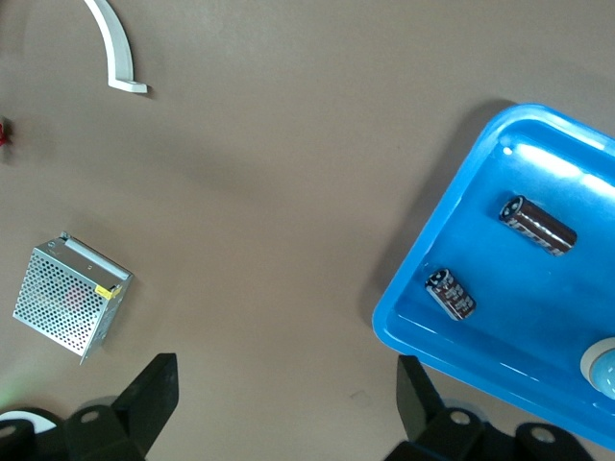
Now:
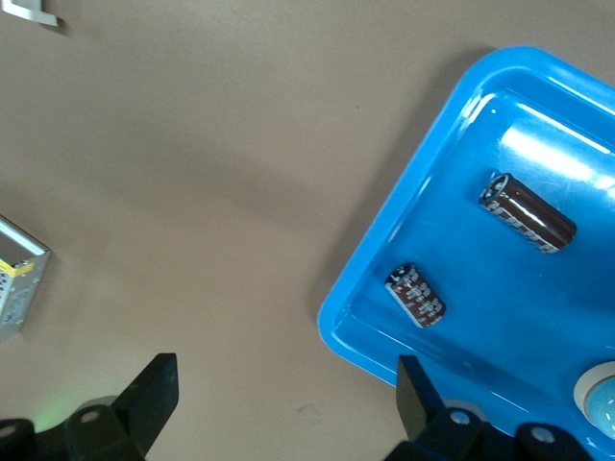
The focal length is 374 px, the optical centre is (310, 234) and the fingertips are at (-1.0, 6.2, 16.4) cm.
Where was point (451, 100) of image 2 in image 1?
[478, 141]
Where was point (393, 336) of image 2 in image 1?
[433, 329]
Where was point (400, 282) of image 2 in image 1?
[439, 285]
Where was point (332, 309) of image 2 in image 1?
[383, 311]
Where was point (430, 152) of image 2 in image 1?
[462, 181]
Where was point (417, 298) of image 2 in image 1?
[453, 297]
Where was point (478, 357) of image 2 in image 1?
[503, 342]
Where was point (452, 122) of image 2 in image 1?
[479, 157]
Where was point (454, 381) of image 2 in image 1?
[484, 363]
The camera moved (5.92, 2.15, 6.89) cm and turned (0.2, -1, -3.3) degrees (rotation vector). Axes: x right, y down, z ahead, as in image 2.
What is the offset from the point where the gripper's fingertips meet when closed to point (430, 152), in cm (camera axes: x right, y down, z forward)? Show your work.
In image 1: (462, 181)
Lens distortion: small
Corrected for the turn = (462, 181) rotated by (-0.2, 1, 3.3) degrees = (472, 191)
Disparity in x = 472 − 430 = 42 px
Pixels from centre = 472 − 310 = 162 px
Depth = (focal length × move right − pixels from centre × move ahead) ÷ disparity = (374 × 5.92 − 162 × 6.89) ÷ 42 = (2214.08 − 1116.18) ÷ 42 = 1097.9 ÷ 42 = 26.1 cm
Right of the camera = (x − centre x) × depth ÷ focal length = (430 − 310) × 26.1 ÷ 374 = 8.4 cm
Down from the camera = (y − centre y) × depth ÷ focal length = (152 − 234) × 26.1 ÷ 374 = -5.7 cm
Offset = (right, down, depth) − fingertips = (8.4, -5.7, 26.1) − (-1.0, 6.2, 16.4) = (9.4, -11.9, 9.7) cm
Would the fingertips close on that exact spot? no
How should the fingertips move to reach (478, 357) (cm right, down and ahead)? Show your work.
In image 1: (503, 342)
Lens distortion: small
Corrected for the turn = (503, 342) rotated by (-0.2, 1, 3.3) degrees = (505, 356)
Disparity in x = 505 − 478 = 27 px
Pixels from centre = 505 − 310 = 195 px
Depth = (focal length × move right − pixels from centre × move ahead) ÷ disparity = (374 × 5.92 − 195 × 6.89) ÷ 27 = (2214.08 − 1343.55) ÷ 27 = 870.53 ÷ 27 = 32.2 cm
Right of the camera ≈ 14.6 cm
Down from the camera ≈ 10.7 cm
Offset = (right, down, depth) − fingertips = (14.6, 10.7, 32.2) − (-1.0, 6.2, 16.4) = (15.6, 4.5, 15.8) cm
Would the fingertips close on that exact spot? no
